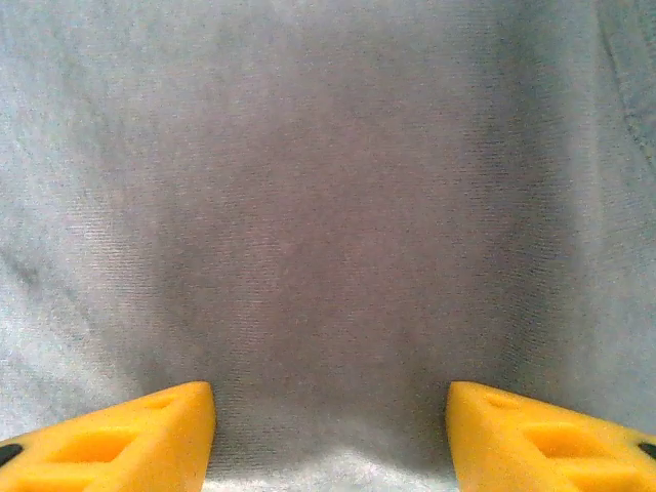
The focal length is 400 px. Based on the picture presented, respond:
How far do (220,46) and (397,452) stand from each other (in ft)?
0.325

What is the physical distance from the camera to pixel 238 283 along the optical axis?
0.090 m

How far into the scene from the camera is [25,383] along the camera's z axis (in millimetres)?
93

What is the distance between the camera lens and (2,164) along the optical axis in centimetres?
8.6

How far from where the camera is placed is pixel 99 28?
8.2cm

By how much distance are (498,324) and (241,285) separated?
59mm

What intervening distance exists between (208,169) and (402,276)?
4.8cm

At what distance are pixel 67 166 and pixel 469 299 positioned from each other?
9.3 cm

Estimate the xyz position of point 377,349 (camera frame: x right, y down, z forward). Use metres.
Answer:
(0.011, 0.022, 0.092)

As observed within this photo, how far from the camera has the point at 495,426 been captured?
0.070m

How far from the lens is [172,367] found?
3.64 inches

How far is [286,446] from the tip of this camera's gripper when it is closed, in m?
0.016

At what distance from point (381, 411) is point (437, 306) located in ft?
0.092

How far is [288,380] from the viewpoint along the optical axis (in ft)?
0.305

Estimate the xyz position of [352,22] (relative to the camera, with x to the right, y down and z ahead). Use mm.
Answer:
(5, -47, 82)

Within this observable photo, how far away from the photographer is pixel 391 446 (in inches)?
3.76

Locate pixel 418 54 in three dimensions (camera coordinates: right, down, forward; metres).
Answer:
(0.019, -0.040, 0.083)

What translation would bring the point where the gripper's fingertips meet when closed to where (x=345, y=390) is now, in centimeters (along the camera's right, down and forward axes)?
(0.3, -0.3, 0.0)

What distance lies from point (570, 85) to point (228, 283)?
8.5 centimetres

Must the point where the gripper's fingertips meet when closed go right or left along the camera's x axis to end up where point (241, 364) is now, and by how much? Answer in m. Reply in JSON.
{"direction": "left", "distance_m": 0.021}

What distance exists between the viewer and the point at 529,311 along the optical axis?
0.091 metres
